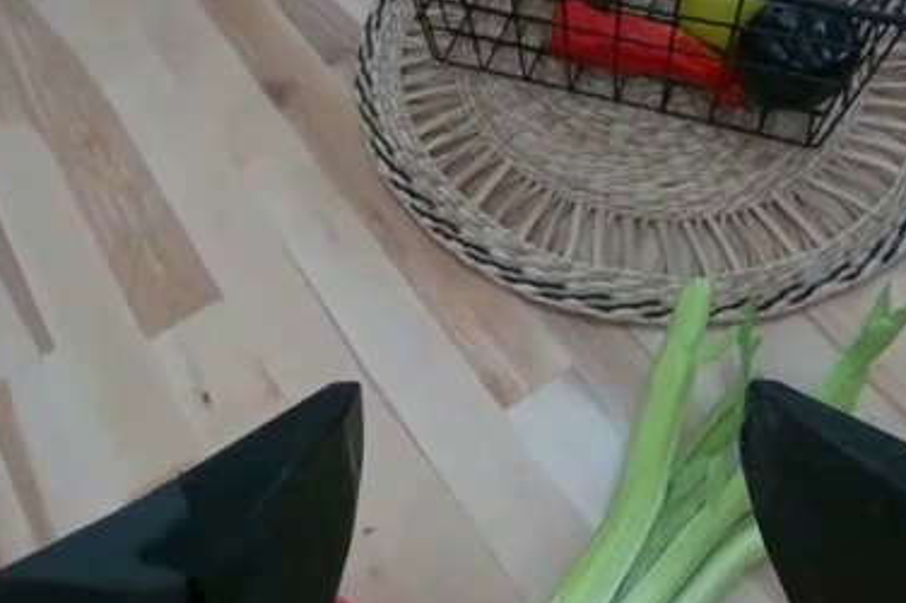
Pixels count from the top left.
Would moving the aubergine rightward in the camera view bring it horizontally closer to the red pepper at (615, 39)?
A) no
B) yes
A
To widen the gap between the aubergine and the red pepper at (615, 39) by nudging only the red pepper at (615, 39), which side of the red pepper at (615, 39) do you touch, right or left, in the camera's view?
A) right
B) left
A
